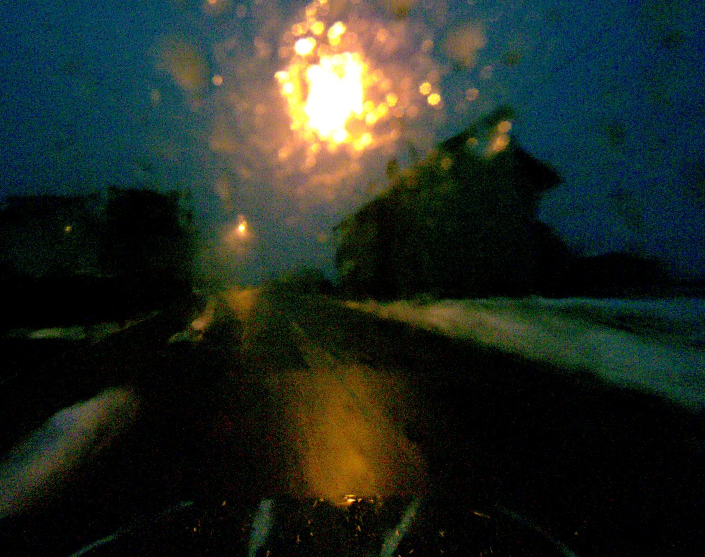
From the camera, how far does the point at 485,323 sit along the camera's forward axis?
12.4 m

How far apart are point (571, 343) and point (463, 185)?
21858mm

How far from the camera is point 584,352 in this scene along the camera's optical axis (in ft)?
28.6

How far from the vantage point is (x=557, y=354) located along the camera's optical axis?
8.81m

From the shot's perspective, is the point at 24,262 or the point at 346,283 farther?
the point at 346,283

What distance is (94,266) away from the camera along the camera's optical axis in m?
35.1

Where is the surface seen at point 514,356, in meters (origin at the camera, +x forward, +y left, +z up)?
(8.91, -2.83, -1.43)

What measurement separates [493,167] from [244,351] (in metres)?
25.0

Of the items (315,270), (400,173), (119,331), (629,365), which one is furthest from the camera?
(315,270)

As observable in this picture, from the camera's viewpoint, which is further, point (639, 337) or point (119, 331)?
point (119, 331)

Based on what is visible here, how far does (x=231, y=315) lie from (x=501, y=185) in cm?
2061

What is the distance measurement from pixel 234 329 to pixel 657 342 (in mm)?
9638

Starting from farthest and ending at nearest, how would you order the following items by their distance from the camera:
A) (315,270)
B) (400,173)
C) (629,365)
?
(315,270) > (400,173) > (629,365)

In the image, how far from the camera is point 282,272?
198 ft

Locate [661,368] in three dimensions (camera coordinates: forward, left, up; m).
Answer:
(7.45, -4.33, -1.31)

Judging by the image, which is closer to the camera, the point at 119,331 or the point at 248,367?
the point at 248,367

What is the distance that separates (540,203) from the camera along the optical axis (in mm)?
30994

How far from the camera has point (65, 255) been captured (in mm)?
29517

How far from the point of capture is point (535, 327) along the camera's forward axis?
36.2 feet

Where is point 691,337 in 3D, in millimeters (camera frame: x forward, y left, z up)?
(8802, -5552, -1006)

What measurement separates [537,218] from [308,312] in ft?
59.5

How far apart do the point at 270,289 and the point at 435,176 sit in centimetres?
3049

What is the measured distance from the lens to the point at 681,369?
7310mm
